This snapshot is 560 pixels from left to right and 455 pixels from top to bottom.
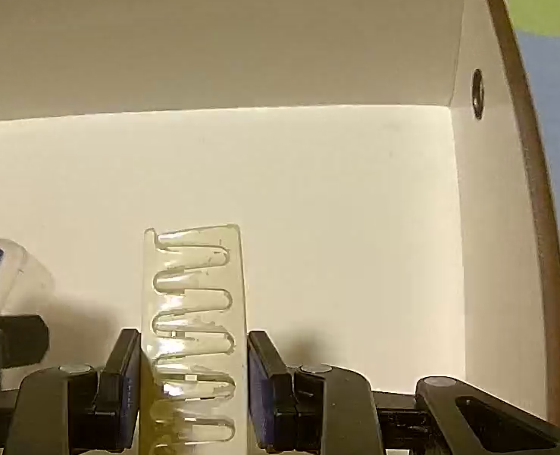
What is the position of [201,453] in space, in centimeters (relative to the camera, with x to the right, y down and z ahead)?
(-1.6, 5.1, 12.0)

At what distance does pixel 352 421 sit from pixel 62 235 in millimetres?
240

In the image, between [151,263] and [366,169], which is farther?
[366,169]

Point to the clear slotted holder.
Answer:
(195, 352)

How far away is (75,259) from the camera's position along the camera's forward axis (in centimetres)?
27.6

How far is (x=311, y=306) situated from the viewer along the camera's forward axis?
249 millimetres

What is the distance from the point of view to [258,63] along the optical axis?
0.27 metres

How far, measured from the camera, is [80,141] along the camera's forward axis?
1.024 feet

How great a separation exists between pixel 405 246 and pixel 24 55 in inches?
8.62

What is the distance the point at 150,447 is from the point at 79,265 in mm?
175

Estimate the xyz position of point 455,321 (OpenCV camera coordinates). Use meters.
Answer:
(0.076, 0.040, 0.236)

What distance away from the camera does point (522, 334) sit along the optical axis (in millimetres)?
145

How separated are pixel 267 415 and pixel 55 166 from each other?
0.825 ft

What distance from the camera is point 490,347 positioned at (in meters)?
0.18

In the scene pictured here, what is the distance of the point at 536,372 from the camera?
5.01 inches

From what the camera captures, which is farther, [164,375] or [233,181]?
[233,181]

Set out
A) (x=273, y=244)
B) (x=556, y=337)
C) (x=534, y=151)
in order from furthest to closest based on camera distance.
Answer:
(x=273, y=244), (x=534, y=151), (x=556, y=337)

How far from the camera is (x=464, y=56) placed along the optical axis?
9.28 inches
